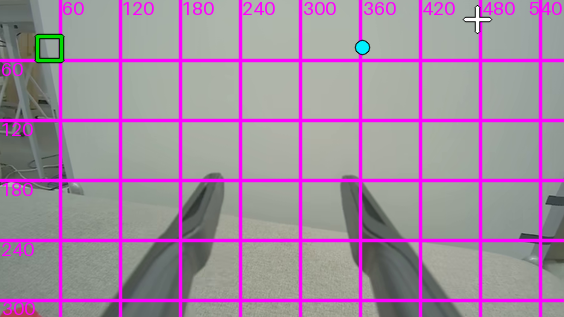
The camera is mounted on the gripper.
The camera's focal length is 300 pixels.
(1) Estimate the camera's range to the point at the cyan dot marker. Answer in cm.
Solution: 56.5
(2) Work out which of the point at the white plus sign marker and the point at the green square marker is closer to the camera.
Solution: point at the white plus sign marker
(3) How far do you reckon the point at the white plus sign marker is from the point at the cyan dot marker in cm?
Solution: 19.5
